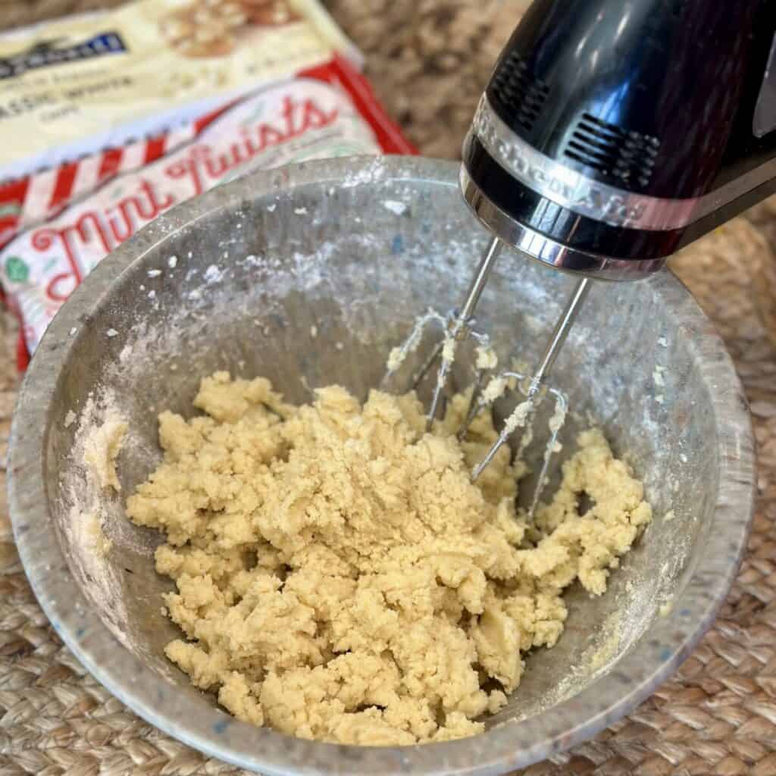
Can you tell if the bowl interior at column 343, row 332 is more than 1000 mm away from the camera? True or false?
False.
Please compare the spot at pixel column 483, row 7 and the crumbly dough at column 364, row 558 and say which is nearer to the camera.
The crumbly dough at column 364, row 558.
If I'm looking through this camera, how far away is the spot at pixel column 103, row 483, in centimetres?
48.0 cm.
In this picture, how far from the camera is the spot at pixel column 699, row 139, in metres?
0.415 m.
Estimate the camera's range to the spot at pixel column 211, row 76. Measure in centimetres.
68.6 cm.
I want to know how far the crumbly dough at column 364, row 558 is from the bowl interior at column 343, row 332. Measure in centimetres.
10.7 cm.
